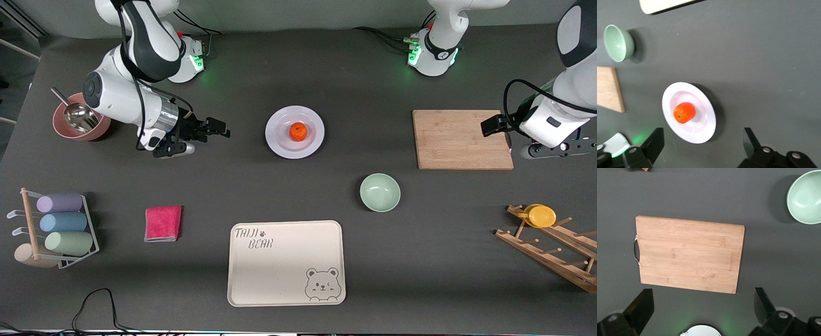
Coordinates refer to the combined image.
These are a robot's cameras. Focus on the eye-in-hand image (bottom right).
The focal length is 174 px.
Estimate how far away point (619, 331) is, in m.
0.09
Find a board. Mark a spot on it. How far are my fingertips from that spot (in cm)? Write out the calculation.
Where the fingertips would meet: at (704, 299), depth: about 16.4 cm
Board: at (689, 254), depth: about 54.8 cm
Forward = object depth - fingertip depth = 54.8 - 16.4 = 38.4 cm
Right of the fingertips: about -7.2 cm
Down from the fingertips: about 0.3 cm
Straight-line distance = sqrt(forward^2 + right^2 + down^2) = sqrt(38.4^2 + (-7.2)^2 + 0.3^2) = 39.1 cm
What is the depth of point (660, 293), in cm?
61.8
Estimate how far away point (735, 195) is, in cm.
49.3
